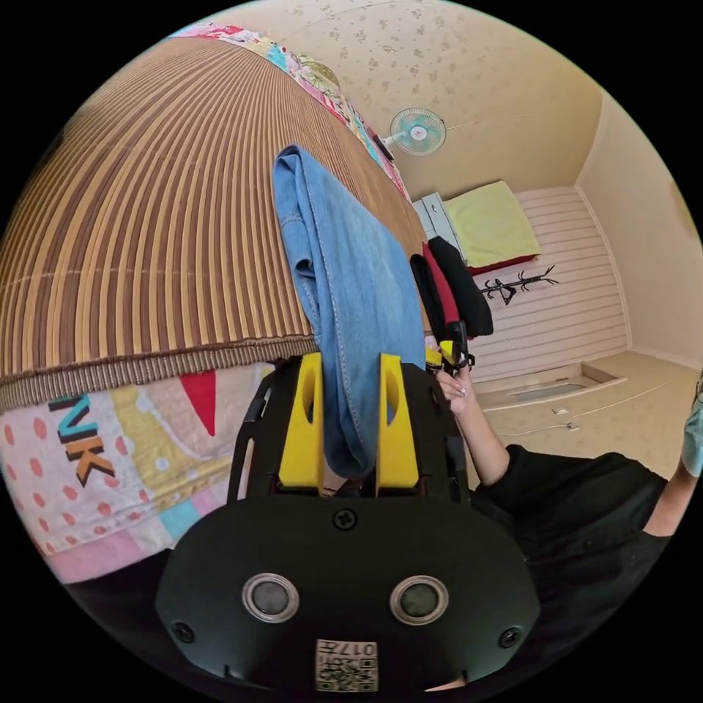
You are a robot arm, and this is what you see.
**In this image, which is closer: the spot at (x=211, y=285) or the spot at (x=269, y=472)? Tell me briefly.**
Pretty sure it's the spot at (x=269, y=472).

**Distance of the spot at (x=478, y=369) from the lens in centimeters? Tell me briefly.**
255.3 cm or so.

**Does the spot at (x=406, y=419) appear deeper in the image than the spot at (x=441, y=186)? Yes or no?**
No

**I want to know how far the spot at (x=476, y=231) is from the camera. (Unit: centimeters) Tell me briefly.**
187.4 cm.

